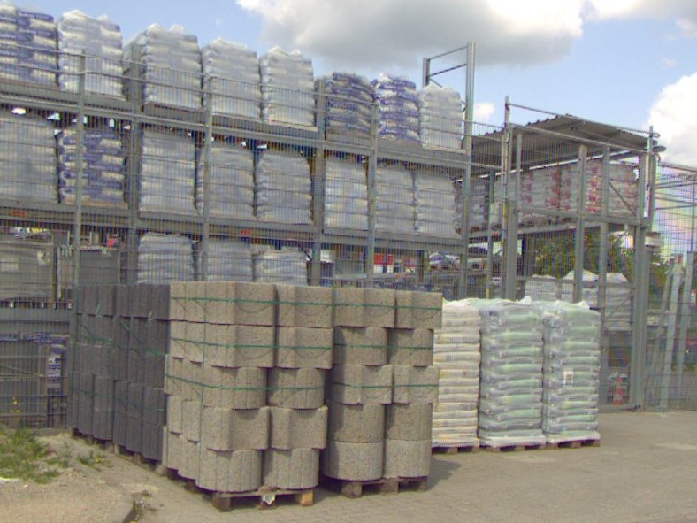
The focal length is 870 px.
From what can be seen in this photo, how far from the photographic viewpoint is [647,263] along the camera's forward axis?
15.5 m

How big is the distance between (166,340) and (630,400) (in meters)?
10.5

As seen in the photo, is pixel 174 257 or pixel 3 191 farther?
pixel 174 257

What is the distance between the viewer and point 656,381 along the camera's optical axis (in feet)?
52.6

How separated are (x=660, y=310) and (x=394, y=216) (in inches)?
214

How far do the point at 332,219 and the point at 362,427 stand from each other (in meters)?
5.70

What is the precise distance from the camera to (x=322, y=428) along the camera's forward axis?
7113 millimetres

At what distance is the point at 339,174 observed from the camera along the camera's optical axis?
498 inches

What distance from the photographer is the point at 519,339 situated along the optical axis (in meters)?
10.1

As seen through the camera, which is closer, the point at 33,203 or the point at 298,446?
the point at 298,446

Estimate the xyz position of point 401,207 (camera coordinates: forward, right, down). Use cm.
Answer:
(1328, 75, -76)

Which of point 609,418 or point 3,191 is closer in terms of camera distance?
point 3,191

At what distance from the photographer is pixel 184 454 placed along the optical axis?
21.7ft

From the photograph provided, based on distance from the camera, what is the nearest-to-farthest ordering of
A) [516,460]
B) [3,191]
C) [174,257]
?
1. [516,460]
2. [3,191]
3. [174,257]

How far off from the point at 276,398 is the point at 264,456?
448 millimetres

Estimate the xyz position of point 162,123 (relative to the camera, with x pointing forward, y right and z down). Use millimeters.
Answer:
(11048, -2389, -1689)

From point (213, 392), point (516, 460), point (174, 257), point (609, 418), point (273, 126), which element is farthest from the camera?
point (609, 418)

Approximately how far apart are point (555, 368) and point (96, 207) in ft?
18.7

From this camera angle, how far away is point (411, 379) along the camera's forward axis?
745cm

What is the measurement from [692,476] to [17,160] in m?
7.80

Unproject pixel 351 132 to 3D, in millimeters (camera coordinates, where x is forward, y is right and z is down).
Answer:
(12531, 12, -1741)

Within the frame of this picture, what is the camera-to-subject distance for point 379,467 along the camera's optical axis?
284 inches

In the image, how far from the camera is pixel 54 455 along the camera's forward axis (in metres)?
7.15
